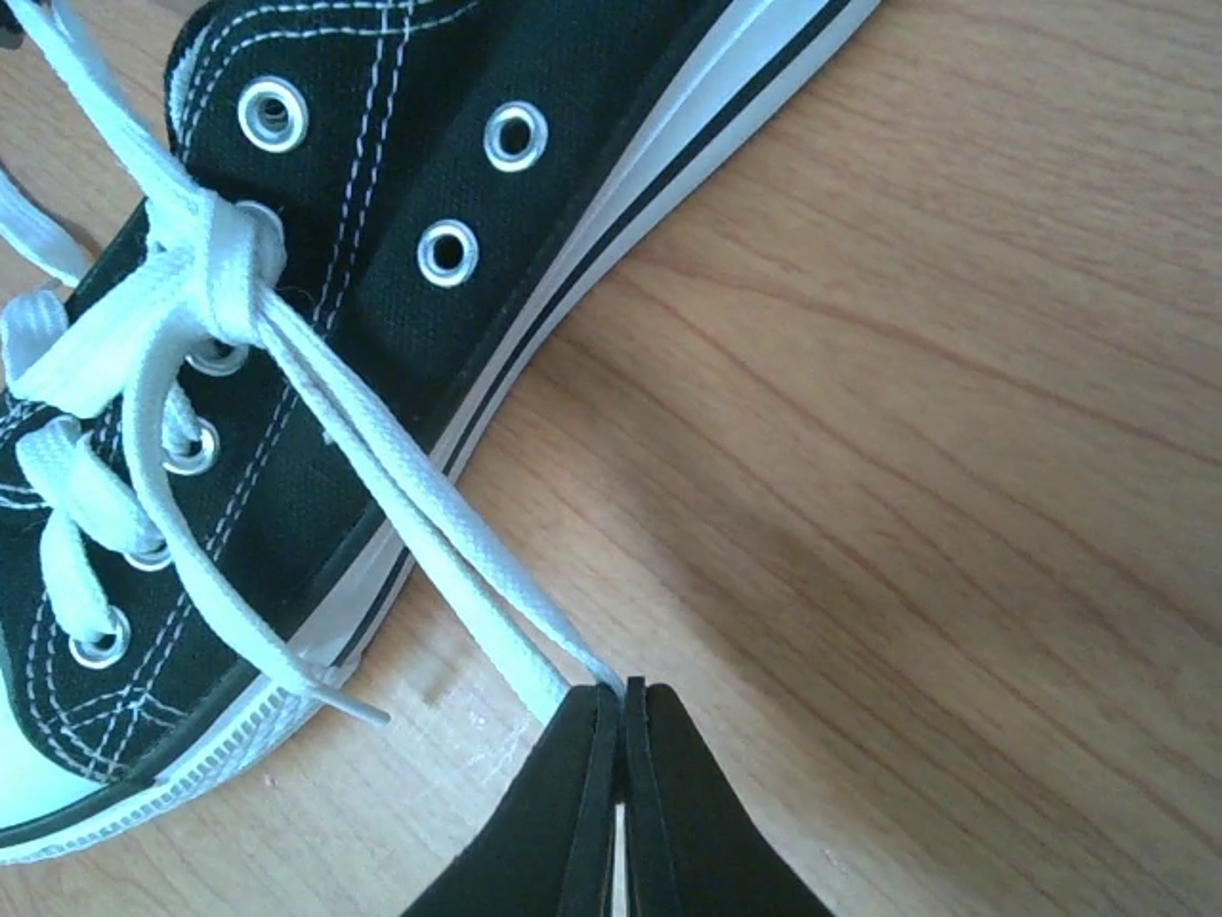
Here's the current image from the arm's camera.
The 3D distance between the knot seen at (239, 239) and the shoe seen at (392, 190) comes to 21 millimetres.
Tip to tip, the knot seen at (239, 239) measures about 19 millimetres.
